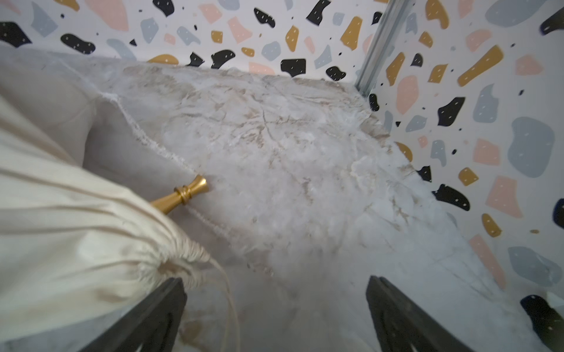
(1) Is point (151, 35) nearer the camera than point (99, 226) is?
Solution: no
(2) Is point (485, 76) nearer the camera than point (293, 318) is?
Solution: no
(3) Is point (497, 140) nearer the camera than point (68, 337) is?
Solution: no
(4) What's the as-the-crow-flies distance from point (485, 76) to point (151, 35)? Measure in centimetres. Digits only.
Solution: 53.2
